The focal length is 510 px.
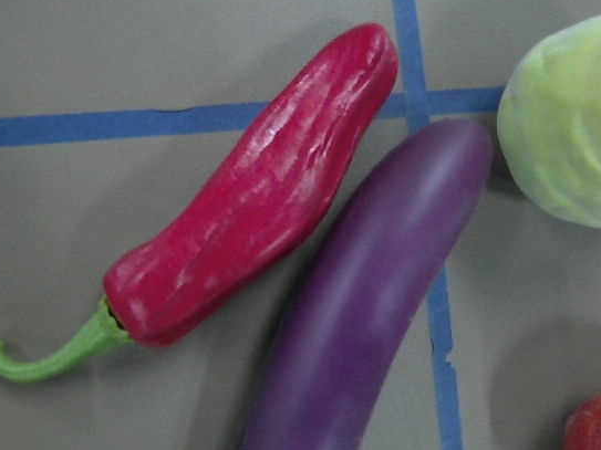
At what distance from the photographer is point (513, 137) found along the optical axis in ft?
0.615

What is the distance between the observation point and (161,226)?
0.185m

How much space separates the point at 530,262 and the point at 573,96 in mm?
80

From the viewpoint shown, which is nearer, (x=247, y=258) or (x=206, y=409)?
(x=247, y=258)

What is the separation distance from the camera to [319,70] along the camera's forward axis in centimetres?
17.4

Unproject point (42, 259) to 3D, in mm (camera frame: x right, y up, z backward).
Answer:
(-90, -12, -176)

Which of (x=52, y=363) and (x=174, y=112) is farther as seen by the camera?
(x=174, y=112)

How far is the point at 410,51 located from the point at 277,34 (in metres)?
0.055

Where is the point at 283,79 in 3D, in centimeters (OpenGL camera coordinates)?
(-0.6, 5.6, -19.6)

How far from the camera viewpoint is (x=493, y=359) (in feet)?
0.710

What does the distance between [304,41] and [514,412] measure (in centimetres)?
17.5

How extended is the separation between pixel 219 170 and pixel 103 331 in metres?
0.062

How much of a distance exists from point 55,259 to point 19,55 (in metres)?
0.072

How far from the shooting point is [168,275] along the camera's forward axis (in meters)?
0.150

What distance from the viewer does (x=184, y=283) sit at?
15.1 centimetres

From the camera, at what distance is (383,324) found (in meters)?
0.166

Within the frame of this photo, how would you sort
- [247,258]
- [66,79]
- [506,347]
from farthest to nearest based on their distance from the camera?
[506,347] → [66,79] → [247,258]

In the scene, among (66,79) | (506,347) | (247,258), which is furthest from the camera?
(506,347)

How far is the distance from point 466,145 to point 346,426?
10.2 centimetres

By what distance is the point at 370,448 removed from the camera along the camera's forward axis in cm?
20.4

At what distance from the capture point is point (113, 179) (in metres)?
0.181

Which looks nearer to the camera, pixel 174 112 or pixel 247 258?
pixel 247 258

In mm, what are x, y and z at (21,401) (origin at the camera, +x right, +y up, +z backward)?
(-96, -61, -174)
